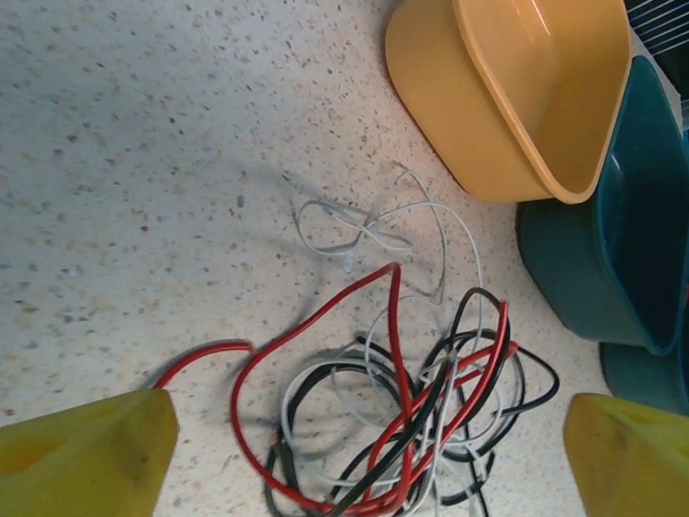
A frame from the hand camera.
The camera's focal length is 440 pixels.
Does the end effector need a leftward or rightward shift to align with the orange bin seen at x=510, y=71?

right

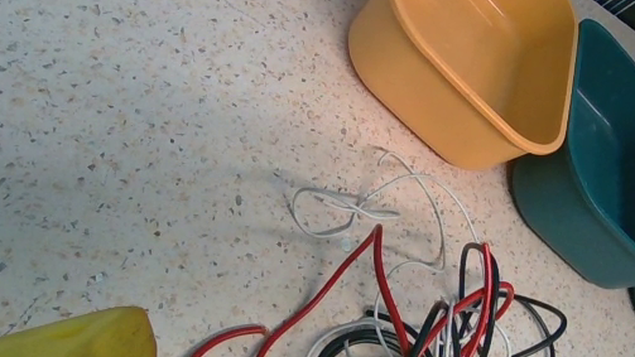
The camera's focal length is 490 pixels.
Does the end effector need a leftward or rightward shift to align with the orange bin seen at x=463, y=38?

right

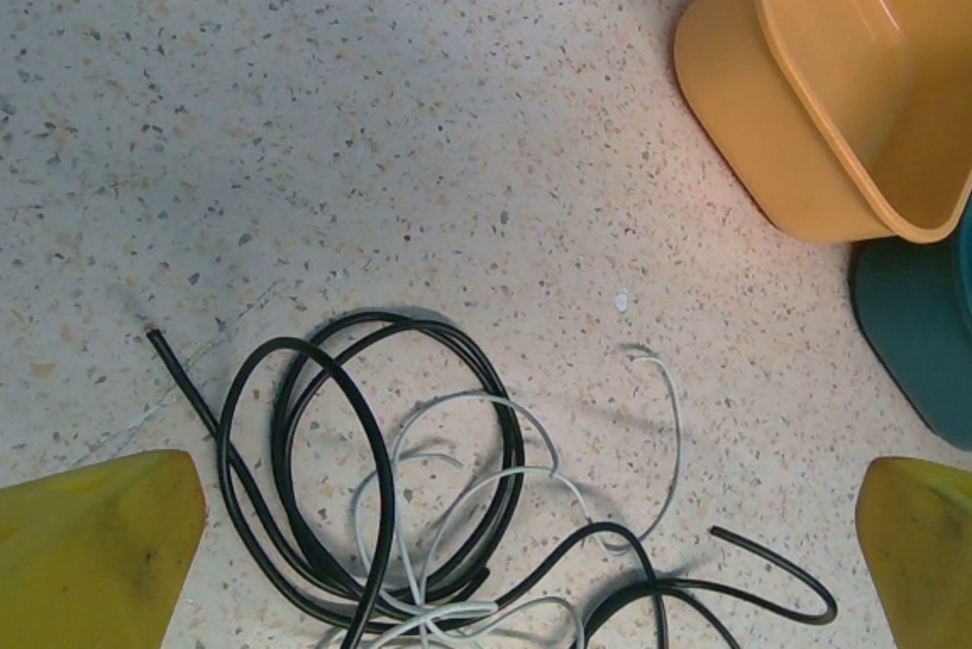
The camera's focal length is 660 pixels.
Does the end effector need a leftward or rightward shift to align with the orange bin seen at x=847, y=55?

right

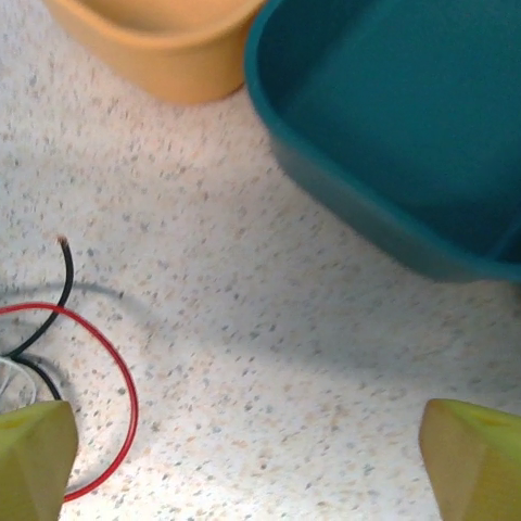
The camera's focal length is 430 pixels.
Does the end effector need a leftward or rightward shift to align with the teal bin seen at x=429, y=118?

right

